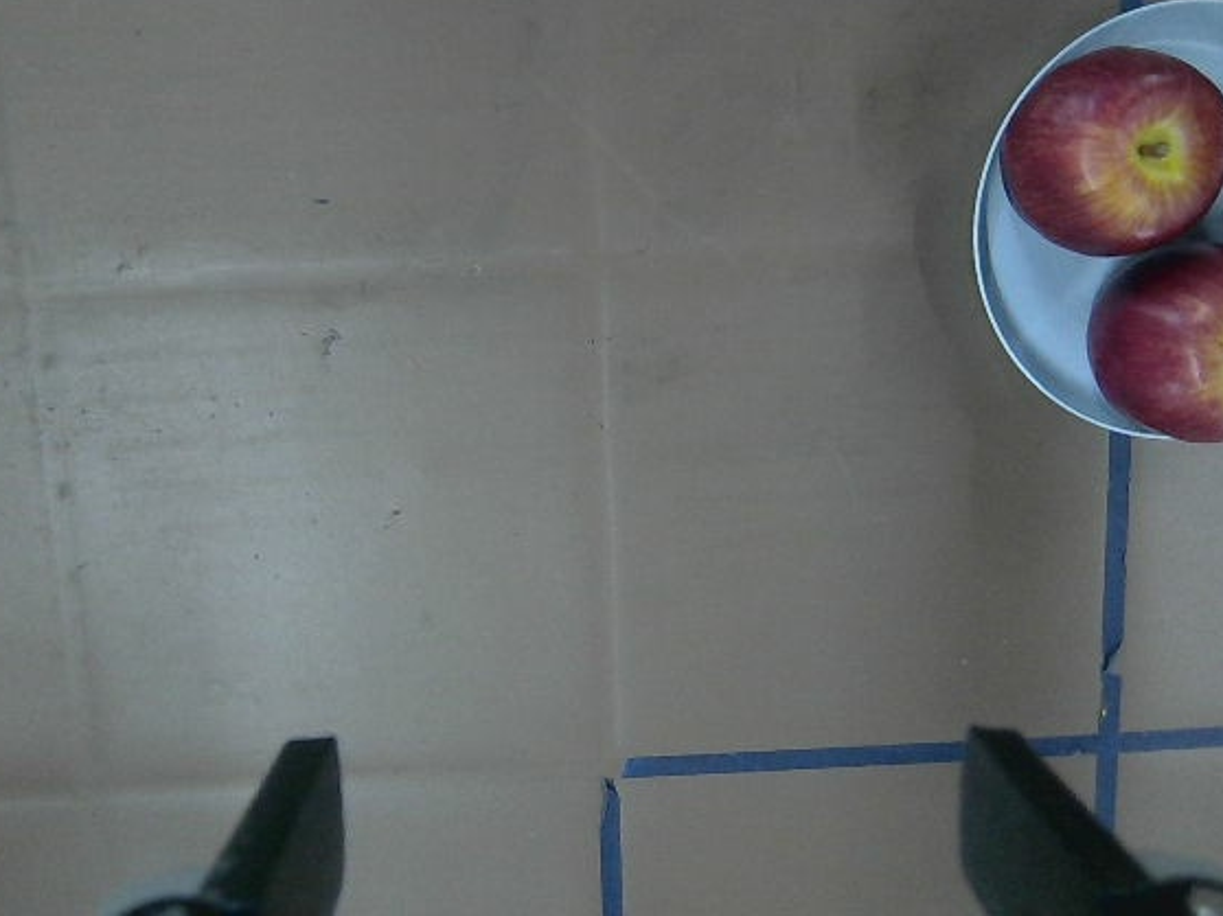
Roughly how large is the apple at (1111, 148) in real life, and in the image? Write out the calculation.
Physical size ≈ 7.7 cm
Endpoints: (1015, 113), (1218, 187)
Size in the image = √((1218 - 1015)² + (187 - 113)²) = 216 px
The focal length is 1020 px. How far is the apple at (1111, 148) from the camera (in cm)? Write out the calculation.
Depth = focal length · physical size / size in the image = 1020 · 7.7 / 216 = 36.4 cm
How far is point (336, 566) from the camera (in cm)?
46.3
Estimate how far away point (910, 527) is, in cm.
46.4
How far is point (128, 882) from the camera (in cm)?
48.4
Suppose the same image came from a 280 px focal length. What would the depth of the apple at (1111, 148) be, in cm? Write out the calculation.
Depth = focal length · physical size / size in the image = 280 · 7.7 / 216 = 10.0 cm
